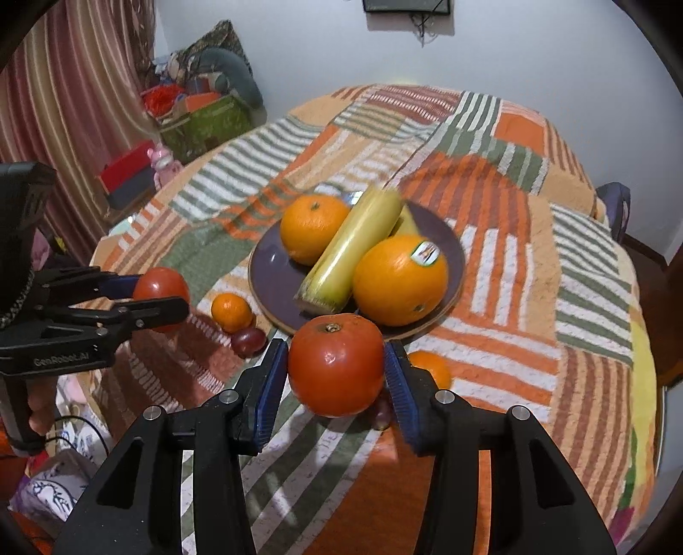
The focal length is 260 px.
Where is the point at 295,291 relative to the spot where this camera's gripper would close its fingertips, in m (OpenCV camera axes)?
(-0.034, -0.029, 0.090)

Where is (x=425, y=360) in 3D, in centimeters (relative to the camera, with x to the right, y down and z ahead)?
(5.3, 4.5, 14.2)

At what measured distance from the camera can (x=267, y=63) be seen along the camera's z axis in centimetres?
110.2

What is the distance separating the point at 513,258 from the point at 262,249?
242 millimetres

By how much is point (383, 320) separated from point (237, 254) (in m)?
0.180

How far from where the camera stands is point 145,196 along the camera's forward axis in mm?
816

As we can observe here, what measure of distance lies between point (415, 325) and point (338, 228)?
96mm

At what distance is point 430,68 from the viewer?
2.855 feet

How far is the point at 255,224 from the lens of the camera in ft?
1.001

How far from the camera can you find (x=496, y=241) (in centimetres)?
22.5

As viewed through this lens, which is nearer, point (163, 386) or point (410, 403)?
point (410, 403)

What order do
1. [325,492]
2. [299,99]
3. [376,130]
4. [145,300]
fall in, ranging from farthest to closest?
[299,99] → [376,130] → [145,300] → [325,492]

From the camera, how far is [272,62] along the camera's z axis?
109.0 centimetres

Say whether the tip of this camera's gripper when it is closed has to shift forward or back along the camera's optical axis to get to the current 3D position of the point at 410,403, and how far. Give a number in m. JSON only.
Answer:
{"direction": "back", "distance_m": 0.055}

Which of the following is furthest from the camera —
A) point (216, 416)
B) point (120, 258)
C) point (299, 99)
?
point (299, 99)

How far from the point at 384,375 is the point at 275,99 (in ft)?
5.541

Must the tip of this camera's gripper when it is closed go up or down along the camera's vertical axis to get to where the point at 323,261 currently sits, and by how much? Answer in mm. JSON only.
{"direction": "up", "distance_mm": 51}

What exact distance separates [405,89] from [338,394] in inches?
25.77

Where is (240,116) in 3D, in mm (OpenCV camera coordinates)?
(-574, -1024, 1316)

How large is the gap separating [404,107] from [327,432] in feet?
1.852

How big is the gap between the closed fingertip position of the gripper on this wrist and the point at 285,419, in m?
0.061

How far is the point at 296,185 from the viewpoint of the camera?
1.165ft

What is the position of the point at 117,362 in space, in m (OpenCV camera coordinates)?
(-0.211, 0.077, 0.184)

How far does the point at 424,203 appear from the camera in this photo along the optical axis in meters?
0.278

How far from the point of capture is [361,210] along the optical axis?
0.190 metres

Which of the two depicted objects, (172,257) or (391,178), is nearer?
(172,257)

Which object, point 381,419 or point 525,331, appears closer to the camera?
point 381,419
